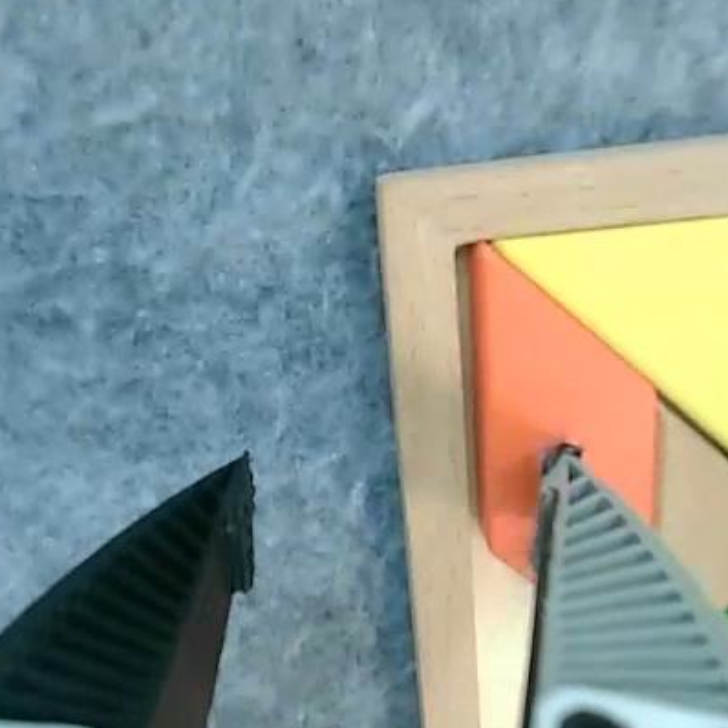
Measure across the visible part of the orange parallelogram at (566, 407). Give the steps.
Physical span: about 2.6 cm
Opposite edges: (475, 410), (658, 404)
Span in pixels = sqrt((658 - 475)^2 + (410 - 404)^2) = 183 px
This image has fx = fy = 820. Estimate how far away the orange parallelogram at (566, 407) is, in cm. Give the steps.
Distance from the camera = focal length * physical span / span in pixels = 820 * 2.6 / 183 = 11.7 cm
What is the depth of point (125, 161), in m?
0.116
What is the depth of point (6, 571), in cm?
13.9
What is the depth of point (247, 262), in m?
0.121
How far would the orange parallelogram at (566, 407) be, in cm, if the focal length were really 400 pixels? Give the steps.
Distance from the camera = focal length * physical span / span in pixels = 400 * 2.6 / 183 = 5.7 cm
